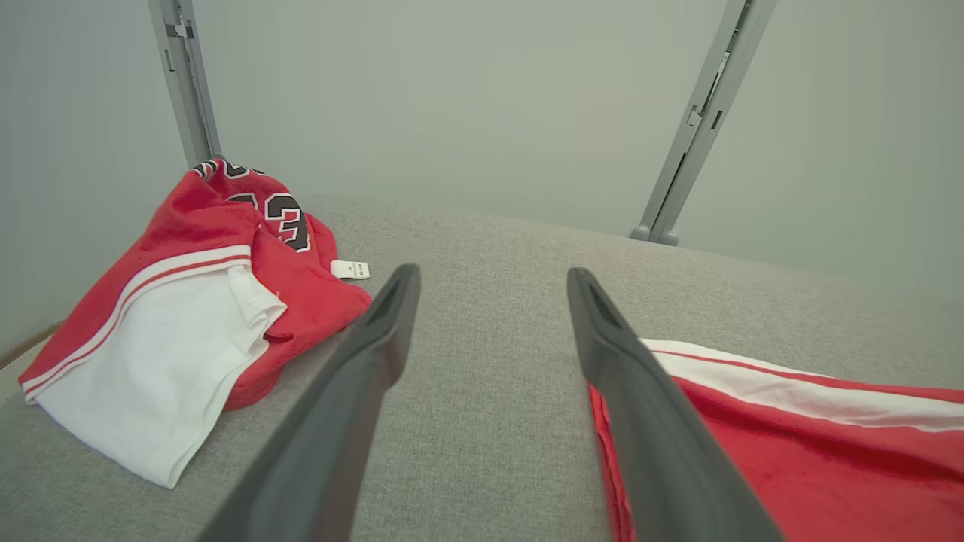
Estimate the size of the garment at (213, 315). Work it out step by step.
Physical span: about 22.0 cm
Edge pixels: (100, 451), (301, 210)
Span in the image = sqrt((301 - 100)^2 + (451 - 210)^2) = 314 px
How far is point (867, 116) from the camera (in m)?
0.643
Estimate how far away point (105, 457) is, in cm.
18.2
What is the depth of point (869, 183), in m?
0.701
